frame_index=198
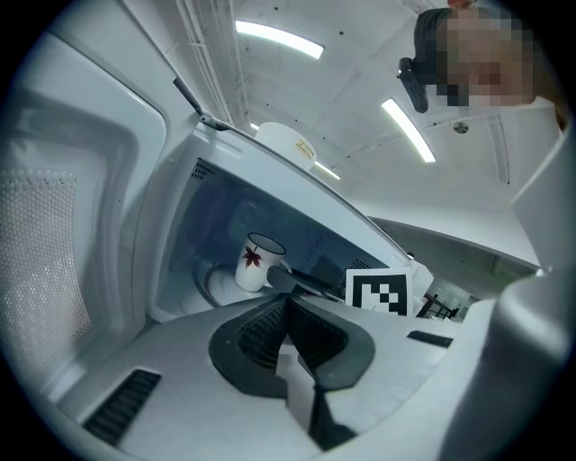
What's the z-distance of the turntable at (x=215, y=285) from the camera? 0.21 meters
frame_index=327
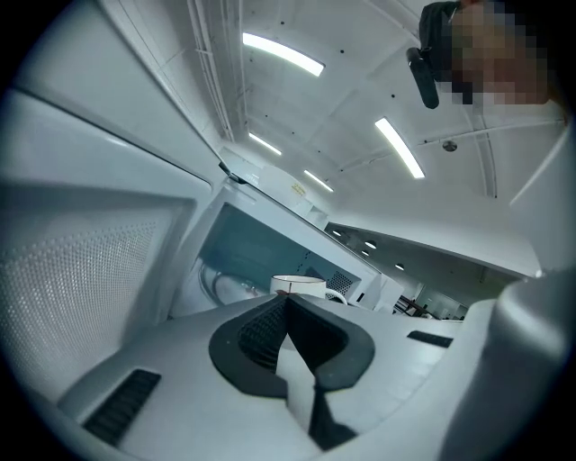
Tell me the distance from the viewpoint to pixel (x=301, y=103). 2.66 meters
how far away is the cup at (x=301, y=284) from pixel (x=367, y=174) 4.56 meters
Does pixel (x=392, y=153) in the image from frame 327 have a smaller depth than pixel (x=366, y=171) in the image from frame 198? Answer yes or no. yes
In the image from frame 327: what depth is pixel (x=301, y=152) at 4.66 meters
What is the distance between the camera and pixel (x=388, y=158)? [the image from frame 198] 2.89 meters
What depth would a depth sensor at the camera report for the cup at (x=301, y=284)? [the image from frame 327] 0.15 meters
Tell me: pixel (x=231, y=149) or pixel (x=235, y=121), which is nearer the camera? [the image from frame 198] pixel (x=231, y=149)
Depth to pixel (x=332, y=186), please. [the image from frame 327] 5.16 meters
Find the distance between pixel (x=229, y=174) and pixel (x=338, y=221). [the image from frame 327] 5.17 meters
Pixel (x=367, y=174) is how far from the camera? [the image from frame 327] 3.62 meters
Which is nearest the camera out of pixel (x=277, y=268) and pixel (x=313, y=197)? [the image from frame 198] pixel (x=313, y=197)
